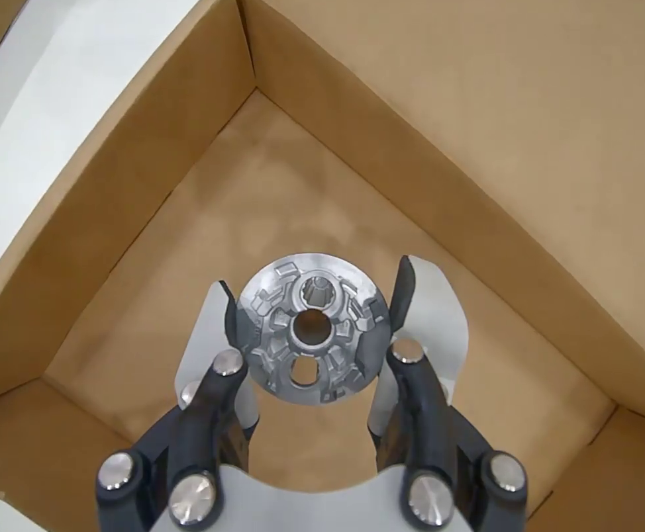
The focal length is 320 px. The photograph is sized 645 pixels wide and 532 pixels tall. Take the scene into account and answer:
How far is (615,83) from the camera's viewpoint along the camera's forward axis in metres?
0.112

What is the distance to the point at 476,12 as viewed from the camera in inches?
4.33

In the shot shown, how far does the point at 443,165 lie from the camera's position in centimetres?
12.2

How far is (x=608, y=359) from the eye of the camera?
16.0 centimetres

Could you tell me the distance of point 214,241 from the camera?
6.97 inches

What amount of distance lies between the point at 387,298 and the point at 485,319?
2.52 inches

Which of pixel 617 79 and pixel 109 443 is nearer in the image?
pixel 617 79

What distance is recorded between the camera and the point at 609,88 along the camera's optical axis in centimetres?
11.3

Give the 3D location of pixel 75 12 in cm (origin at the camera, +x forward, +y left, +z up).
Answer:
(16.7, 14.0, 14.3)

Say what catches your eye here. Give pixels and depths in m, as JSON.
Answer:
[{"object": "grey metal disc", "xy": [314, 337], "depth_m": 0.111}]

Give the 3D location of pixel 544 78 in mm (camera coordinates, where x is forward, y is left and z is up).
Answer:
(114, -83, 70)

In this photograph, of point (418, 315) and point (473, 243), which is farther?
point (473, 243)

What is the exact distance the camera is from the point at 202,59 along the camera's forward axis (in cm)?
11.6

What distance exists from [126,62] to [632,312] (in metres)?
0.282

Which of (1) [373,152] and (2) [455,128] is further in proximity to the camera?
(1) [373,152]

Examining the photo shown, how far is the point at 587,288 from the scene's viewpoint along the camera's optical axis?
0.128 meters

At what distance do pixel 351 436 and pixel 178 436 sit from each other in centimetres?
14.8

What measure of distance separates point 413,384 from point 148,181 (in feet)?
0.451
